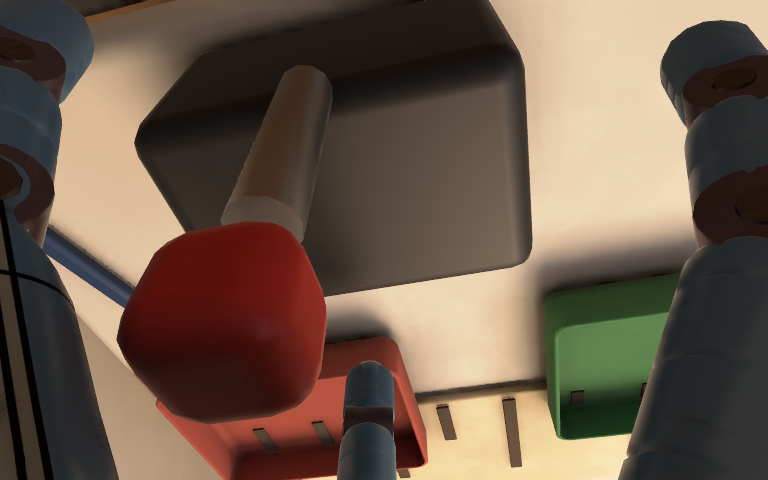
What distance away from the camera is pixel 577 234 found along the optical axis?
0.924ft

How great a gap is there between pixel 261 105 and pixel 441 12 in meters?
0.075

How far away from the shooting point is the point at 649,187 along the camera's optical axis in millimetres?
261

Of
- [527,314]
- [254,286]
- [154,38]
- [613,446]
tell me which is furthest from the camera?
[613,446]

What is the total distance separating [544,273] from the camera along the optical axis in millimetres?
301

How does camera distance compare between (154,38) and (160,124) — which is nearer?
(160,124)

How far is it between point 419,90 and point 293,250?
88mm

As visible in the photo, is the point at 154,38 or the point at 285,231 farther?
the point at 154,38

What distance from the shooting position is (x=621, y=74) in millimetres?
222

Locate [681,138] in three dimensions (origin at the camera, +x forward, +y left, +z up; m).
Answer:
(0.242, -0.147, 0.050)

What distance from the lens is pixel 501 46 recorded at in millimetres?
144

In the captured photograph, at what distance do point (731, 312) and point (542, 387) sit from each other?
0.335 meters

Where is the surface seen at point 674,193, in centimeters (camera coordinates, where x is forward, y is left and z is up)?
(26.3, -15.6, 2.5)

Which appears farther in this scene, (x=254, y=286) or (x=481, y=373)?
(x=481, y=373)

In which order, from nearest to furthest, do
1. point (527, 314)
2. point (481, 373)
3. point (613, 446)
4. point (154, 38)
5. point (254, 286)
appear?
point (254, 286) < point (154, 38) < point (527, 314) < point (481, 373) < point (613, 446)

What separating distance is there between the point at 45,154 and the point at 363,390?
12.4 cm

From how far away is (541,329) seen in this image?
335mm

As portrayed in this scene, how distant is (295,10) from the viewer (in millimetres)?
207

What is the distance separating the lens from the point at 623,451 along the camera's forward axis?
42.6 cm

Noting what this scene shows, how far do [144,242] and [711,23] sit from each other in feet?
0.927

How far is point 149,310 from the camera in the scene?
64 millimetres

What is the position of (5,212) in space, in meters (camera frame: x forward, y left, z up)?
(0.063, 0.049, 0.004)

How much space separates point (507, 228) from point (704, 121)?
0.307 ft
